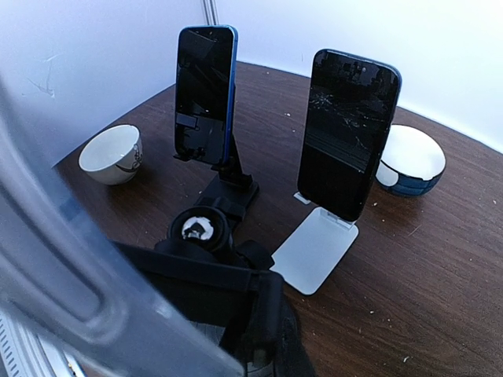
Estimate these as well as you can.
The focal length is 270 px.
**Question:** In the wrist view, how should the gripper be shifted to sit in line with the phone seen at [355, 89]? [cm]
**Answer:** 7.1 cm right, 8.1 cm up.

**Question:** Looking at the image, how far left or right of the fingertips is the white stand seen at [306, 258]? [cm]
**Answer:** 5.7 cm right.

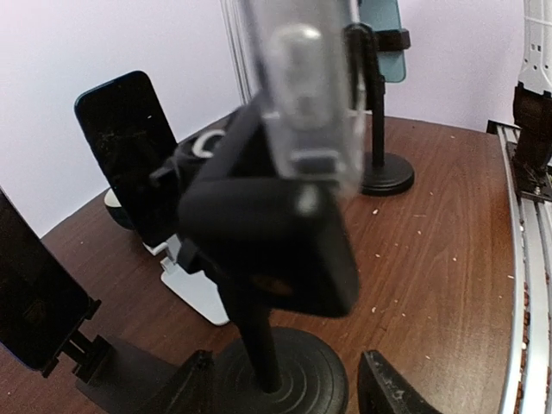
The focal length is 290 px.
**Question:** Looking at the image, how far left or right of the fingertips is the white stand seen at [196, 289]? [cm]
**Answer:** 9.4 cm left.

